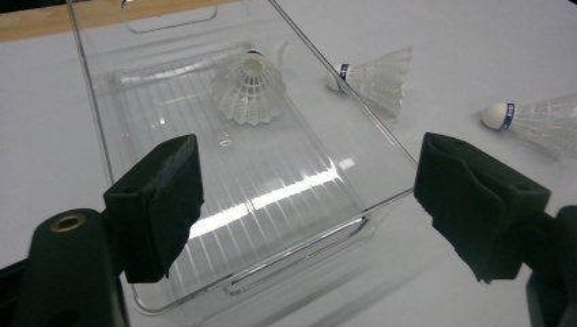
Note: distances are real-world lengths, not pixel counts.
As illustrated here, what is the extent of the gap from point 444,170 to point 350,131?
0.653ft

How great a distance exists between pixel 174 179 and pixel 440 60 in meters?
0.38

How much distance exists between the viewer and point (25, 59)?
0.974 feet

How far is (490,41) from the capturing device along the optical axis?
0.40 m

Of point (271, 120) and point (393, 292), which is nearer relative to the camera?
point (393, 292)

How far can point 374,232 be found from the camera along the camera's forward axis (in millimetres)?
228

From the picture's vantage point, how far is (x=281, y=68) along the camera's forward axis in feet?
1.06

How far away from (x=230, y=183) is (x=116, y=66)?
7.37 inches

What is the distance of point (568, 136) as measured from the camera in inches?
10.02

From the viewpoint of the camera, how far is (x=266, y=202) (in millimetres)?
232

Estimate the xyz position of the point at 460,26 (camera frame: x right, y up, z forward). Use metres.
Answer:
(0.243, 0.194, 0.413)

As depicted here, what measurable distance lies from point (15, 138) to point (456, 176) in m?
0.32

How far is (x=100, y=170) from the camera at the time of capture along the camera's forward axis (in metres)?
0.23

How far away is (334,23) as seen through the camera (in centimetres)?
38.7

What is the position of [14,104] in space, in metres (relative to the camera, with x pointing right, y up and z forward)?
(-0.247, 0.054, 0.264)

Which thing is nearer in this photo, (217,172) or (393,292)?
(393,292)

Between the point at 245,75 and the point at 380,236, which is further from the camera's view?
the point at 245,75

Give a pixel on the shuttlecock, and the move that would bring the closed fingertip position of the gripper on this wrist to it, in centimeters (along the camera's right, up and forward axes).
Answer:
(248, 86), offset (-4.9, 7.7, 17.7)
